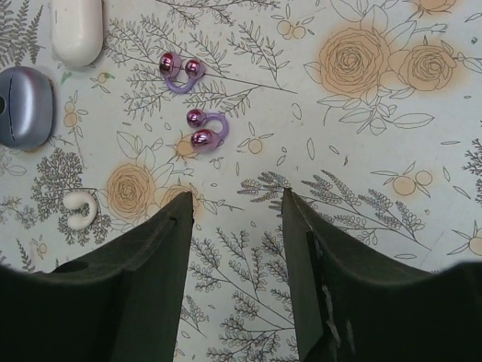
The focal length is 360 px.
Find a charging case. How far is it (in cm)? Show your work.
Pixel: (77, 6)
Edge pixels: (51, 21), (102, 21)
Span in the image = 102 - 51 = 51 px
Real span ~ 3.6 cm
Depth = focal length * real span / span in the image = 360 * 3.6 / 51 = 25.4 cm
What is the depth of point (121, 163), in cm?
26.1
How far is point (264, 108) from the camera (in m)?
0.229
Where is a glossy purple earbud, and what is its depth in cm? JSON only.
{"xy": [206, 140], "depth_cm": 22.6}
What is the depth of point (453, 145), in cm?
19.3
